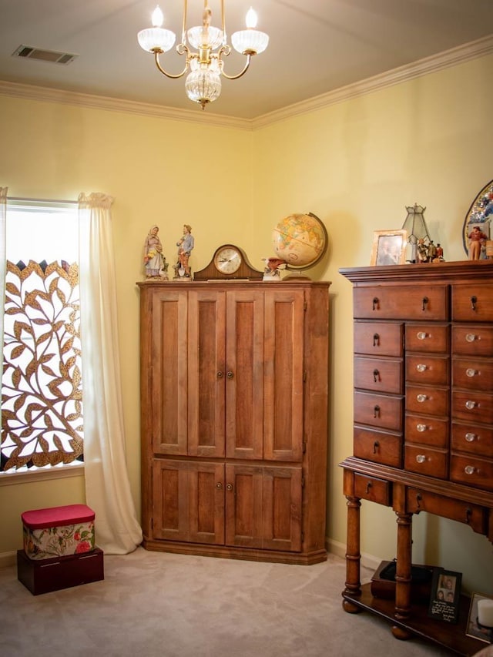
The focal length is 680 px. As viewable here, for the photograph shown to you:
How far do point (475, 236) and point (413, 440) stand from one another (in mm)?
952

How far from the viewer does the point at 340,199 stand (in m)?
4.15

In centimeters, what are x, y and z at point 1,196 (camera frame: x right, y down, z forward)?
(-141, -76, 393)

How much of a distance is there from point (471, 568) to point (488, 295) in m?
1.48

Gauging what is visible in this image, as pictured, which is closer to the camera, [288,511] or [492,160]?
[492,160]

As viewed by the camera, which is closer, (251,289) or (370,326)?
(370,326)

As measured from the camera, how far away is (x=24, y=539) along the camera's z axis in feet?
12.4

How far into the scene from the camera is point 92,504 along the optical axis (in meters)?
4.18

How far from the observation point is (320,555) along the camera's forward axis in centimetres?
405

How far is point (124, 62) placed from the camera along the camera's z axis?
11.8ft

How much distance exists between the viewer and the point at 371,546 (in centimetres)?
399

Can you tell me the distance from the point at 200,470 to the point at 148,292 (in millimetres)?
1135

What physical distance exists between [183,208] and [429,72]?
5.86 ft

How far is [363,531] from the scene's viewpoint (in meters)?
4.04

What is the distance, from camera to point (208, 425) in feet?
13.6

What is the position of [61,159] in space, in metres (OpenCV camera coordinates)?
(-1.13, -1.03, 4.15)

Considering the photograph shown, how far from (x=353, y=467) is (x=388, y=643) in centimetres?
78

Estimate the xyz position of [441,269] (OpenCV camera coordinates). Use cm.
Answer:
(83, -25, 290)

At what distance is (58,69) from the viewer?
12.2 ft

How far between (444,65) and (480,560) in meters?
2.50

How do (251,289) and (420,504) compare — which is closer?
(420,504)
